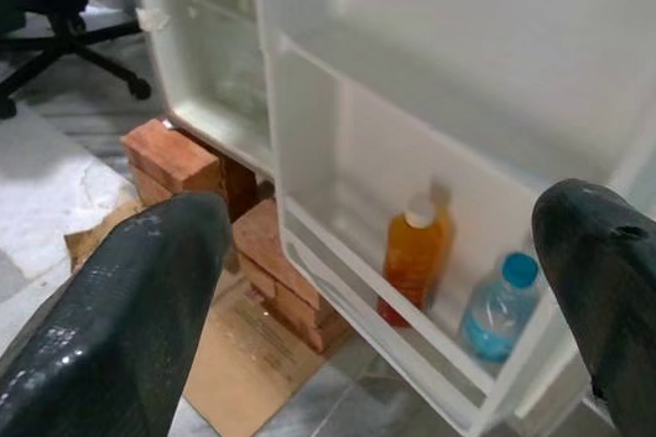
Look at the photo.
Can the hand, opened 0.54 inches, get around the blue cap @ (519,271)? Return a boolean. false
